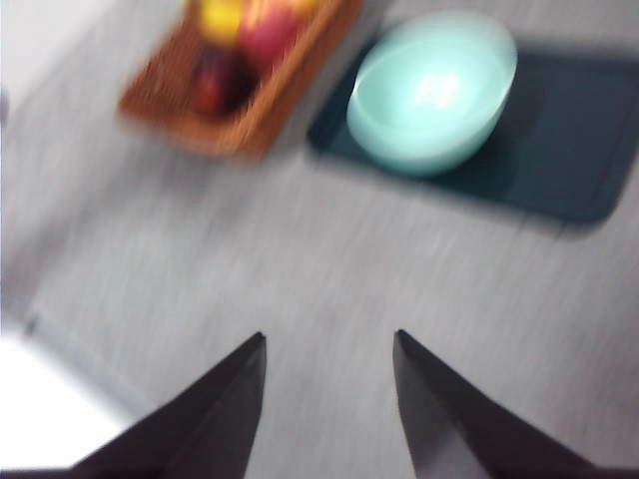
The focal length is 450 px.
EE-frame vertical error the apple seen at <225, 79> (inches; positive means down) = -2
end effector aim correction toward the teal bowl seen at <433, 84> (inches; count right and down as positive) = 4, -2
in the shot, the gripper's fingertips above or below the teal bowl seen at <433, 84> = below
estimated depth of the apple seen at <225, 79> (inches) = 18
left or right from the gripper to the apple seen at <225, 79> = left
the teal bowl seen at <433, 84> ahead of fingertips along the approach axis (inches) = 12
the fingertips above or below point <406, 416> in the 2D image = above
